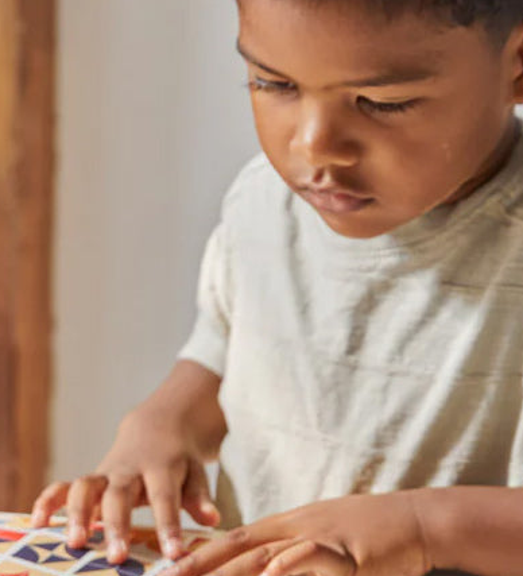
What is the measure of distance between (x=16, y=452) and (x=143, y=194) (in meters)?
0.35

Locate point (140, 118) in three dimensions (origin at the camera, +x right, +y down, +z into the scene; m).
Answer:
(-0.14, -0.20, 1.61)

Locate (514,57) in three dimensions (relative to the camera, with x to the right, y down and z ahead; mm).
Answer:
(155, -141, 869)

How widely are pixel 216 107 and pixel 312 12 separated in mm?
781

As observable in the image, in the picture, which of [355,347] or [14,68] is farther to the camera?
[14,68]

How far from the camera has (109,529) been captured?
2.65ft

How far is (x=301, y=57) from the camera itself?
2.62 feet

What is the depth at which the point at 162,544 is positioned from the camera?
793 mm

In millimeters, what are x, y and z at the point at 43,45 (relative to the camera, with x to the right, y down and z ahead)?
(-246, -275, 1569)

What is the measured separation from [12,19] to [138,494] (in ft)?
2.61

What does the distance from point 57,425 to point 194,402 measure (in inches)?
27.0

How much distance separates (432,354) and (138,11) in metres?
0.75

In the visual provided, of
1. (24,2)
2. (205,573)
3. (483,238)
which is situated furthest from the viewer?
(24,2)

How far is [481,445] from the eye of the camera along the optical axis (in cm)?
94

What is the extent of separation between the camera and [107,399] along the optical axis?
5.59 feet

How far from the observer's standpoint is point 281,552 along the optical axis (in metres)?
0.75

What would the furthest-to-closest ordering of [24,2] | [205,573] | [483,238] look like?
[24,2] > [483,238] > [205,573]

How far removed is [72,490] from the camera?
83 centimetres

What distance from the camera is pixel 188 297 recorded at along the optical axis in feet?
5.44

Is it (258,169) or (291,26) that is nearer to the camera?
(291,26)

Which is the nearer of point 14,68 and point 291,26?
point 291,26

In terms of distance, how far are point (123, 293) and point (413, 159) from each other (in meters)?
0.87

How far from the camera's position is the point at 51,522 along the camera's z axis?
0.82 metres
